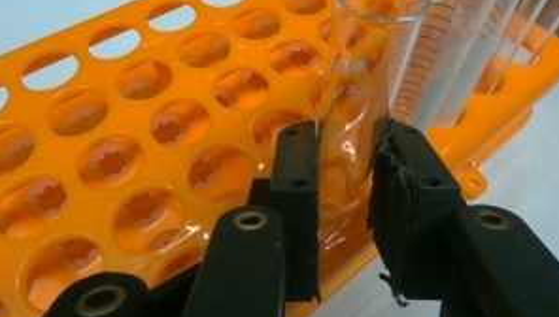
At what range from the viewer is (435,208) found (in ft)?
0.237

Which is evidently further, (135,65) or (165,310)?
(135,65)

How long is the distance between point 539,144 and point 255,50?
13.5 centimetres

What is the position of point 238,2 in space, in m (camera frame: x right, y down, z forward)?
(-0.015, -0.060, 0.157)

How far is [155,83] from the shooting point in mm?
143

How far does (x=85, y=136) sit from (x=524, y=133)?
0.589 feet

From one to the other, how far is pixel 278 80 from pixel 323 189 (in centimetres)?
5.5

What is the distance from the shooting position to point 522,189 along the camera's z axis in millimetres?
166

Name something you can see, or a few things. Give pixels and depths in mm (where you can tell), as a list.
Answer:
- orange rack (97, 151): 125 mm
- uncapped clear glass tube (376, 31)

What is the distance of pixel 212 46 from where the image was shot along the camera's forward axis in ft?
0.489

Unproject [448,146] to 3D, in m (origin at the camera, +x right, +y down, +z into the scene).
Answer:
(0.051, -0.004, 0.121)

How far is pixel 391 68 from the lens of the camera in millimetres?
68

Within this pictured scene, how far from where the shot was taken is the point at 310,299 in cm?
8.4

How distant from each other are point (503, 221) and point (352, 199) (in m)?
0.034

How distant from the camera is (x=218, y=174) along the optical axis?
0.124m

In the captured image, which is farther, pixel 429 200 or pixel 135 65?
pixel 135 65

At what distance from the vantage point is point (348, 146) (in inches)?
3.30
